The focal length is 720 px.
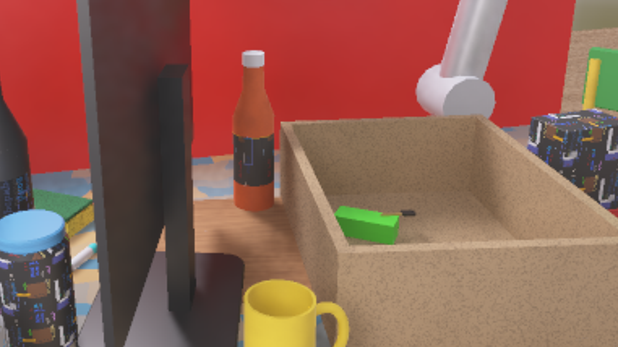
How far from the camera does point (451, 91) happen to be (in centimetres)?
120.6

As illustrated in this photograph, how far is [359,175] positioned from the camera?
113.2 cm

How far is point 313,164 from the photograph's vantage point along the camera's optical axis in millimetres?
1112

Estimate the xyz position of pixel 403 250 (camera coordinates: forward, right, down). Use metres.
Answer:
(0.740, 0.088, 0.074)

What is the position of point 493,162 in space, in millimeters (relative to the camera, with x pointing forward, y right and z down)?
(1079, 252, -17)

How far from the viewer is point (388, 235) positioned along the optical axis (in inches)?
39.14

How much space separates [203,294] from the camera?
844 mm

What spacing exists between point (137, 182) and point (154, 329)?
0.223 metres

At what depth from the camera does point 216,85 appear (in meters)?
1.403

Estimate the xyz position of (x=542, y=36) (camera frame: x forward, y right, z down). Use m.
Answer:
(1.609, 0.477, -0.288)

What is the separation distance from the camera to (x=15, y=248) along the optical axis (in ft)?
2.230

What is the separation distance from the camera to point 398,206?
3.637 feet

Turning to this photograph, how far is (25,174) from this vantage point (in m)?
0.804

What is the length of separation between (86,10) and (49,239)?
0.322 meters
